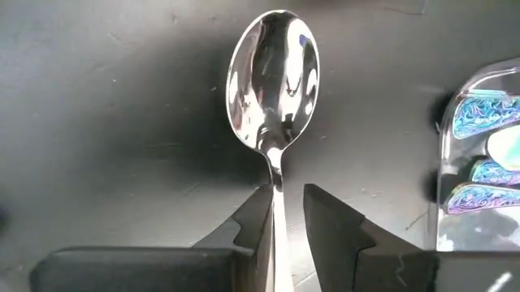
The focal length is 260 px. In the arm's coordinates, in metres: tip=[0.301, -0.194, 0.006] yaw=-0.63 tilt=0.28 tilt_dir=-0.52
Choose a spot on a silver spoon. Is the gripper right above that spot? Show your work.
Silver spoon: at (273, 73)
Spot straight below the gripper: (279, 185)
Offset right in the picture ~ -0.006 m
Offset up in the picture ~ 0.049 m
Picture right, in the arm's axes = (cos(yaw), sin(yaw)) = (cos(-0.63), sin(-0.63)) = (0.808, -0.589)
Picture up, in the arm's axes = (-sin(yaw), cos(yaw)) = (0.589, 0.808)
Move = offset right * picture right + offset up * picture up = -0.006 * (0.808, -0.589) + 0.049 * (0.589, 0.808) = (0.024, 0.043) m
Goal = tip + move = (0.301, -0.194) + (0.024, 0.043) = (0.325, -0.151) m
Distance to move = sqrt(0.024**2 + 0.043**2) = 0.049 m
Lined up (within 0.02 m)? 0.049 >= 0.02, so no
